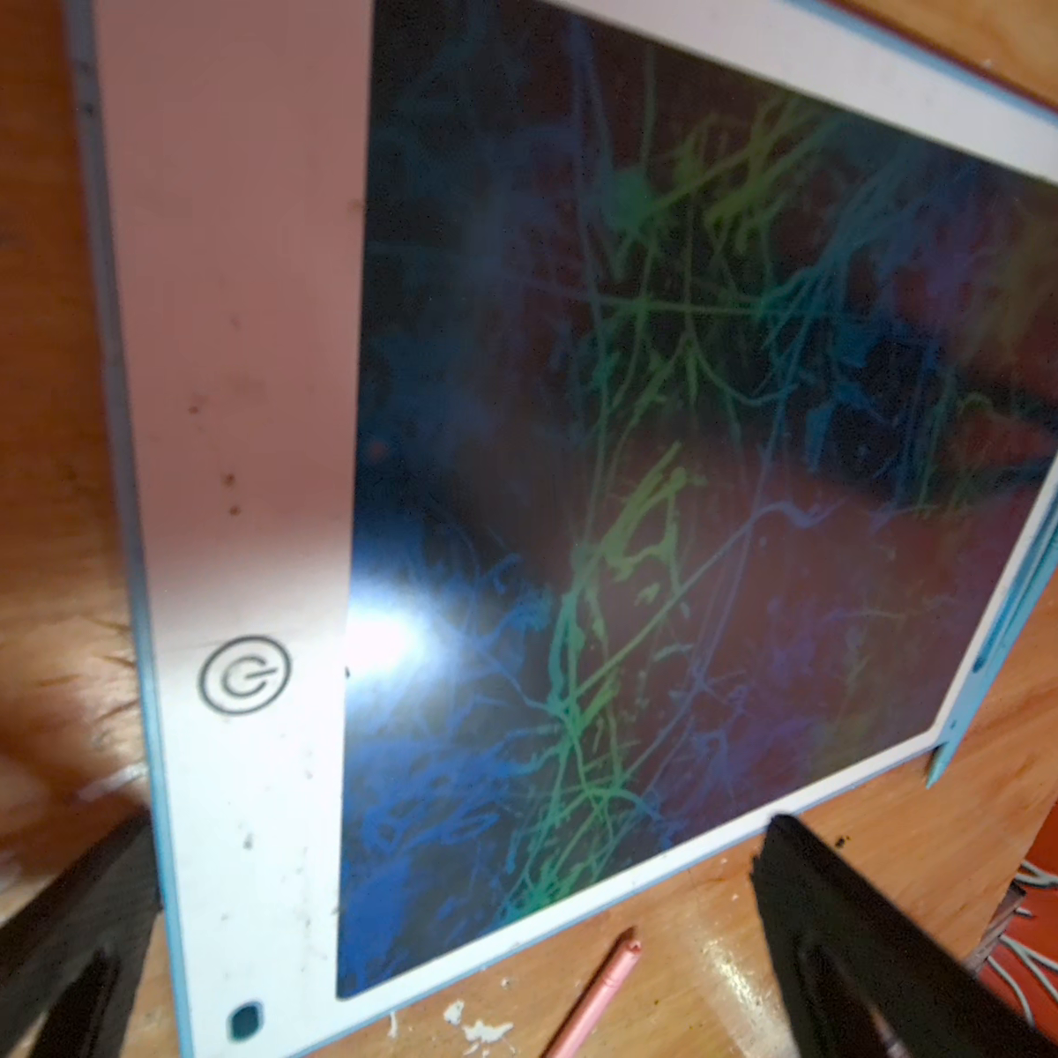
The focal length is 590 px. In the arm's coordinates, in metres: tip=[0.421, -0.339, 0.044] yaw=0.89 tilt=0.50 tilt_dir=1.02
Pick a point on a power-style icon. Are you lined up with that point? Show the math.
Power-style icon: at (249, 666)
Where the gripper would land: (406, 766)
Error right in the image: about -0.025 m
Error up in the image: about 0.029 m
Image right, in the arm's axes = (cos(yaw), sin(yaw)) = (cos(0.89), sin(0.89)) = (0.629, 0.777)
Image up, in the arm's axes = (-sin(yaw), cos(yaw)) = (-0.777, 0.629)
Move = error right * image right + error up * image up = -0.025 * (0.629, 0.777) + 0.029 * (-0.777, 0.629) = (-0.038, -0.001) m
Goal = tip + move = (0.421, -0.339) + (-0.038, -0.001) = (0.383, -0.340) m
Distance to move = sqrt((-0.038)^2 + (-0.001)^2) = 0.038 m
Lined up (within 0.02 m)? 0.038 >= 0.02, so no
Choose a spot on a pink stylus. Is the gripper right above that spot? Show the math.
Pink stylus: at (625, 953)
Where the gripper would land: (406, 766)
Error right in the image: about 0.068 m
Error up in the image: about -0.102 m
Image right, in the arm's axes = (cos(yaw), sin(yaw)) = (cos(0.89), sin(0.89)) = (0.629, 0.777)
Image up, in the arm's axes = (-sin(yaw), cos(yaw)) = (-0.777, 0.629)
Move = error right * image right + error up * image up = 0.068 * (0.629, 0.777) + (-0.102) * (-0.777, 0.629) = (0.122, -0.011) m
Goal = tip + move = (0.421, -0.339) + (0.122, -0.011) = (0.543, -0.350) m
Distance to move = sqrt(0.122^2 + (-0.011)^2) = 0.122 m
Lined up (within 0.02 m)? 0.122 >= 0.02, so no
